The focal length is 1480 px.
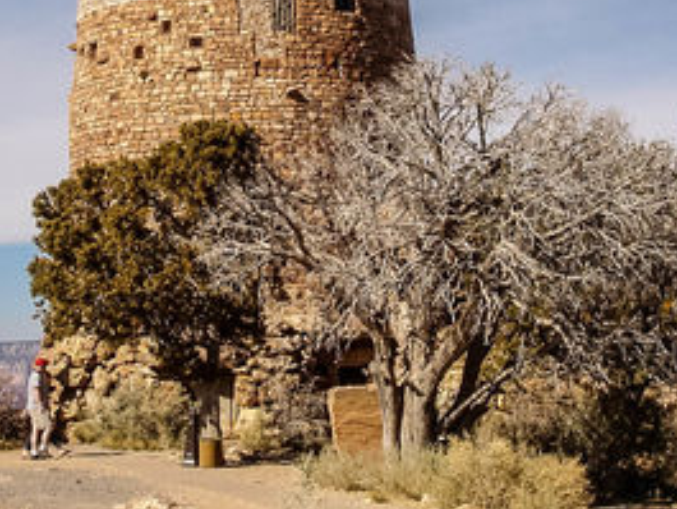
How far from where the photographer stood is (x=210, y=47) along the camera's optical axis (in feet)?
78.3

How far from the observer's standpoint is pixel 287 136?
23709 millimetres

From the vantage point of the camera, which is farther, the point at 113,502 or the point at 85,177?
the point at 85,177

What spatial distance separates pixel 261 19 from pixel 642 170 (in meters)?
8.37

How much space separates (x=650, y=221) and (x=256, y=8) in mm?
9212

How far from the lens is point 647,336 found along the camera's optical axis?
659 inches

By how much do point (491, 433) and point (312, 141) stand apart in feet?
22.3

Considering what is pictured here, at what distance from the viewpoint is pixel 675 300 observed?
16.9m

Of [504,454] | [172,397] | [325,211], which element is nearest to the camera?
[504,454]

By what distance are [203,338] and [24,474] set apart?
3.85m

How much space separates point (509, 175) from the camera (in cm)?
1713

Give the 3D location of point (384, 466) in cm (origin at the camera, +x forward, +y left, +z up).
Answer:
(1649, -50, -233)

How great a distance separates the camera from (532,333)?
17.3 metres

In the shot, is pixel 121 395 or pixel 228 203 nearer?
pixel 228 203

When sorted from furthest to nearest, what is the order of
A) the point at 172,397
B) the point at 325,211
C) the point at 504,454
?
1. the point at 172,397
2. the point at 325,211
3. the point at 504,454

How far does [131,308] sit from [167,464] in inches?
84.8

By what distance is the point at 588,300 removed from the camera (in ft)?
56.4

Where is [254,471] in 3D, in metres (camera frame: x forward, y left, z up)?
(19.32, 1.10, -2.80)

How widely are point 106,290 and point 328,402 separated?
3.72 metres

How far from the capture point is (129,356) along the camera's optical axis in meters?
24.6

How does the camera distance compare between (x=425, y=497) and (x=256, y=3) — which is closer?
(x=425, y=497)

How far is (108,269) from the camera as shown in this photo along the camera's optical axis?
67.6 feet

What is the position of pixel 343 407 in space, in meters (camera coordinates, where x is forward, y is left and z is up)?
(19.73, -0.06, -2.02)
